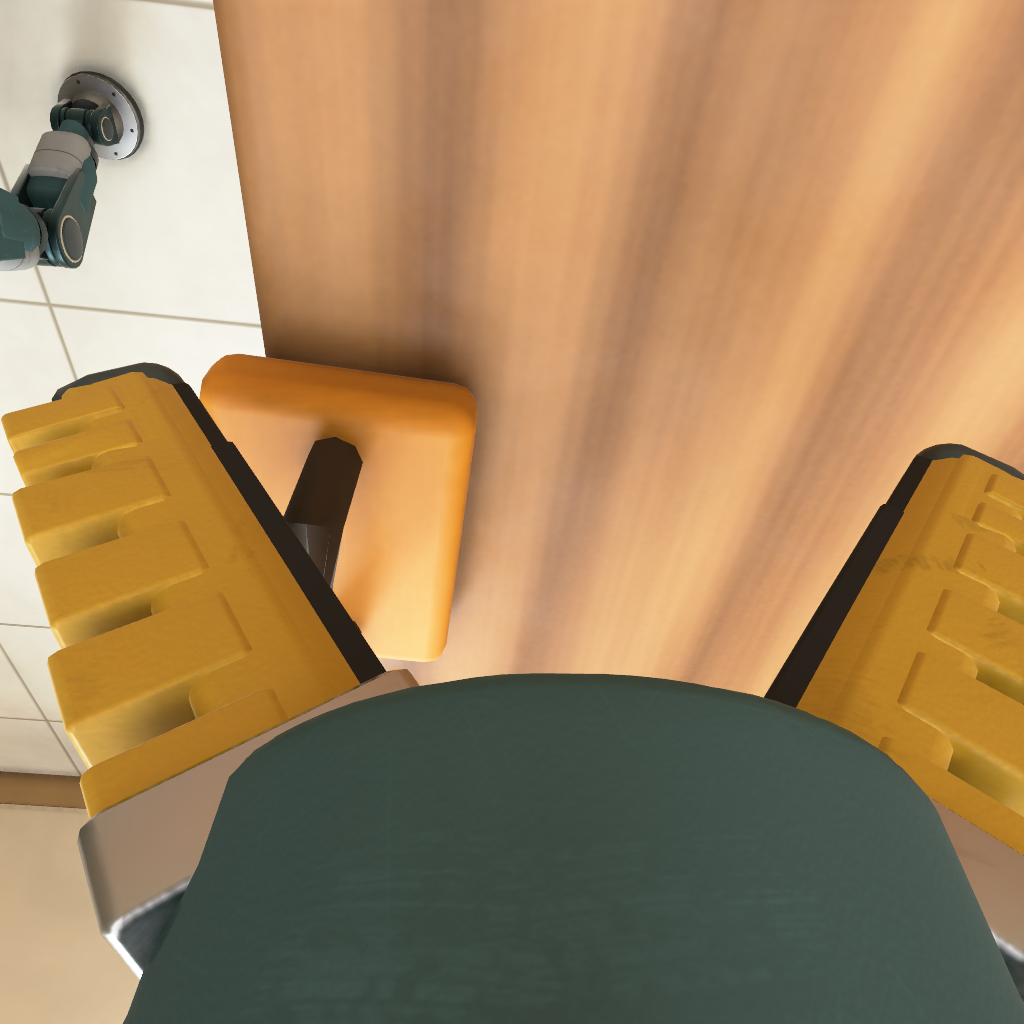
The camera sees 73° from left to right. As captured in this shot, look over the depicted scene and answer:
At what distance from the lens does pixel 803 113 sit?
0.404 feet

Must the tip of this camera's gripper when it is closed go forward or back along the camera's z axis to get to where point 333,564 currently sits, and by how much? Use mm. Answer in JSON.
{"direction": "forward", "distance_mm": 25}

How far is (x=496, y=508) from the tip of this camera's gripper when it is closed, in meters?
0.07

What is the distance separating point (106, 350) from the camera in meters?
1.09

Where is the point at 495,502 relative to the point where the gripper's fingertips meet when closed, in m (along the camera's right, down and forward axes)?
(-0.011, 0.003, 0.066)

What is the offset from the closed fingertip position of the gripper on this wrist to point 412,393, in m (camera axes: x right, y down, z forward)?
(-0.028, -0.020, 0.032)

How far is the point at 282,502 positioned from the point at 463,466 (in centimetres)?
4.4

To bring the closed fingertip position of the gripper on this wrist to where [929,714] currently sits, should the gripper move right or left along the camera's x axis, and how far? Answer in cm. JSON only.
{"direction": "right", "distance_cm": 3.5}

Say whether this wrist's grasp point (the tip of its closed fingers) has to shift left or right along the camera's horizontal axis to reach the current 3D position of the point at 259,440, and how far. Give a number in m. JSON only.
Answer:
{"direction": "left", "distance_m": 0.061}

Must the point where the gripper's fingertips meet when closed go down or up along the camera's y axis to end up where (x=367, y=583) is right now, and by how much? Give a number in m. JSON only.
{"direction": "down", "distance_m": 0.024}

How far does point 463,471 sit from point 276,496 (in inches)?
1.74

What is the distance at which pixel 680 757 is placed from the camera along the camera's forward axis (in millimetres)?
42

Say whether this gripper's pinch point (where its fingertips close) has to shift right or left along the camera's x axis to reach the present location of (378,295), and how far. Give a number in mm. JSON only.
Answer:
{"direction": "left", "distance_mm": 35}

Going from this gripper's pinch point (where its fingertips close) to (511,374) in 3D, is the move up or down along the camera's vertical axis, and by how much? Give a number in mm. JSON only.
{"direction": "up", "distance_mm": 26}

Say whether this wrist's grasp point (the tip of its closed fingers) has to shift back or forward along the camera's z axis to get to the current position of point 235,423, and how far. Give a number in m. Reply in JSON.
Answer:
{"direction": "forward", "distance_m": 0.029}

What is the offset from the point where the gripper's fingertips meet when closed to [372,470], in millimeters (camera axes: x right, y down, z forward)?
(-38, -4, 37)

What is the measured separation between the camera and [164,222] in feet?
3.16

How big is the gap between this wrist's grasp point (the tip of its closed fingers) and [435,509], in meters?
0.05

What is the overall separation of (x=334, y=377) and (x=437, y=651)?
0.09 m

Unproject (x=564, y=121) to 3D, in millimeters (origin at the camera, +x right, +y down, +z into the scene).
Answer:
(9, -70, 124)
